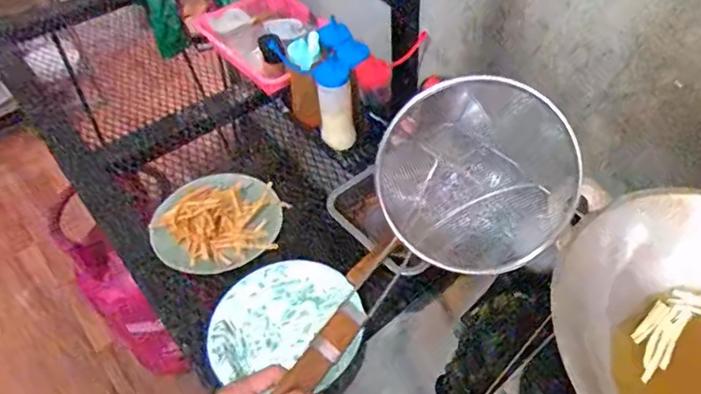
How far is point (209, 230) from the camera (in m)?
0.881
